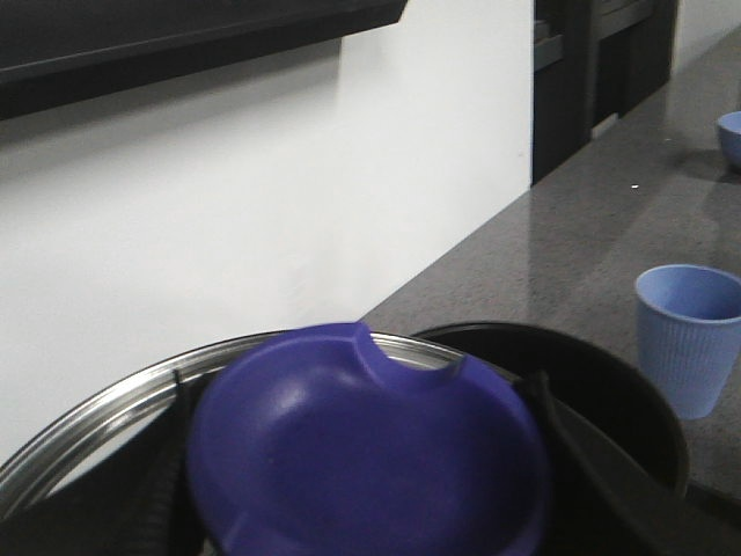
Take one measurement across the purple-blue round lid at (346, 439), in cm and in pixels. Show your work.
Physical size ≈ 5.2 cm
Opposite edges: (189, 439), (541, 439)
Size in pixels = 541 - 189 = 352 px
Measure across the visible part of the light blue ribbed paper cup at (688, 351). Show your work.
Physical size ≈ 12.3 cm
Opposite edges: (688, 264), (688, 418)
Size in pixels = 418 - 264 = 154 px
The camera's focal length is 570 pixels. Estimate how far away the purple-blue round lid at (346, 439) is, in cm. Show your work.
Distance = focal length · physical size / size in pixels = 570 · 5.2 / 352 = 8.4 cm
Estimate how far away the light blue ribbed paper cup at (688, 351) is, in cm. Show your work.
Distance = focal length · physical size / size in pixels = 570 · 12.3 / 154 = 45.5 cm
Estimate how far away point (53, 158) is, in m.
0.349
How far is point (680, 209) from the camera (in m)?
0.781
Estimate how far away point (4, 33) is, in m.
0.268
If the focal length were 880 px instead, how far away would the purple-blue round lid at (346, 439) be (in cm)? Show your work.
Distance = focal length · physical size / size in pixels = 880 · 5.2 / 352 = 13.0 cm
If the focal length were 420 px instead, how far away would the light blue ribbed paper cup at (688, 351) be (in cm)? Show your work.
Distance = focal length · physical size / size in pixels = 420 · 12.3 / 154 = 33.5 cm
